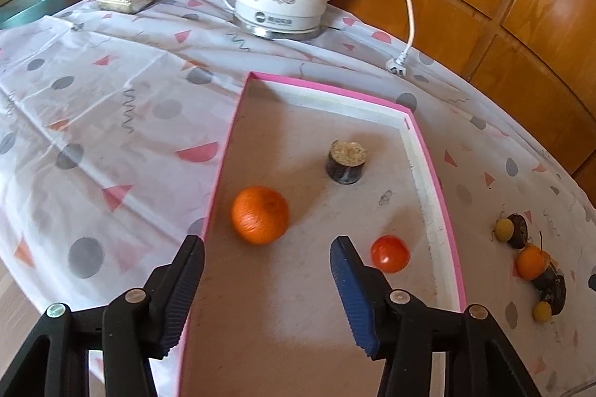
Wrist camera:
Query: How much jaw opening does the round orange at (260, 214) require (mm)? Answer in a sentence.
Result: The true width of the round orange at (260, 214) is 38 millimetres.
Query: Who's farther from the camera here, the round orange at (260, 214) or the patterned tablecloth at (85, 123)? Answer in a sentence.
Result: Out of the round orange at (260, 214) and the patterned tablecloth at (85, 123), the one further from the camera is the patterned tablecloth.
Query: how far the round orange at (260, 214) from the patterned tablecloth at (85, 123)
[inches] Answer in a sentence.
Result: Measured point to point, the round orange at (260, 214) and the patterned tablecloth at (85, 123) are 8.1 inches apart.
